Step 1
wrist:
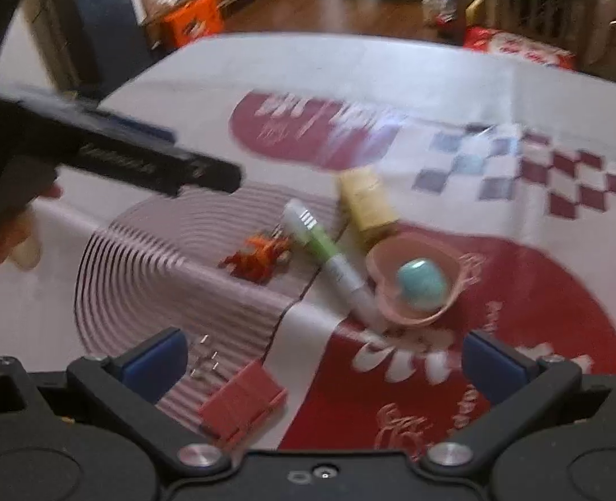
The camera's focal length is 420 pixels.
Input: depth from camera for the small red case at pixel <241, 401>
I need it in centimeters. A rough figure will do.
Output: Close to 25 centimeters.
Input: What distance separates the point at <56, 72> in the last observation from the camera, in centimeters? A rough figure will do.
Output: It's roughly 193 centimeters from the lens.
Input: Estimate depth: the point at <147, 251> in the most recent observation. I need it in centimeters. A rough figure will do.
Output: The camera is 36 centimeters from the point at <147, 251> in the most recent observation.
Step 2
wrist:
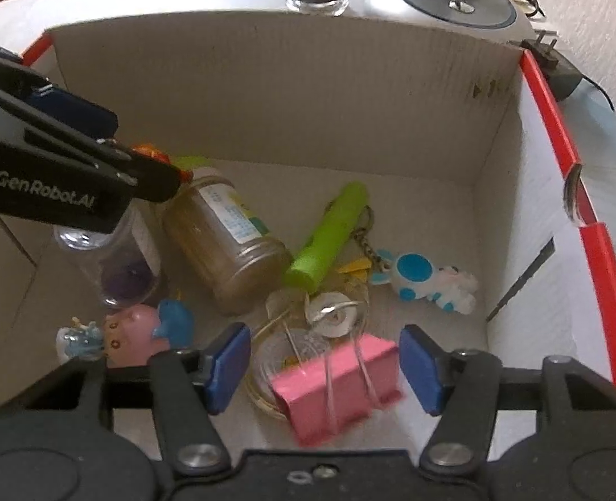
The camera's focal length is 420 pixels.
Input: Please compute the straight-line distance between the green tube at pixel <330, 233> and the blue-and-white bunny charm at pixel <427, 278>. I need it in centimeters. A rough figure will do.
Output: 5 centimeters or so.
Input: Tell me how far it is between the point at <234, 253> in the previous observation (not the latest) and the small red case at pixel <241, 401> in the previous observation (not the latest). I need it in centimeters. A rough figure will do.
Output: It's about 13 centimeters.
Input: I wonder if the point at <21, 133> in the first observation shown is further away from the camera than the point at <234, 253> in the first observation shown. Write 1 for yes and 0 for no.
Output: 0
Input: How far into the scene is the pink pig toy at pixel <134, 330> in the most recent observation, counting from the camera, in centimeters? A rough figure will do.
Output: About 18 centimeters.
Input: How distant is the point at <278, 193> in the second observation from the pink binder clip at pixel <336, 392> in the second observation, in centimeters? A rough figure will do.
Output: ~15 centimeters
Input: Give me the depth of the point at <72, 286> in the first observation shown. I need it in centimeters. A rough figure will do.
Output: Looks like 35 centimeters.
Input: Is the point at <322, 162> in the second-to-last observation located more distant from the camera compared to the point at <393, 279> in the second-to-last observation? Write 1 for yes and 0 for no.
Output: 1
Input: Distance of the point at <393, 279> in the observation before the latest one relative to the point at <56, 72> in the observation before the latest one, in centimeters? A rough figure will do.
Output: I'd say 242 centimeters.
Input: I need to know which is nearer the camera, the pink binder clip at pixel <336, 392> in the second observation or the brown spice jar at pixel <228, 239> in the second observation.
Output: The pink binder clip.
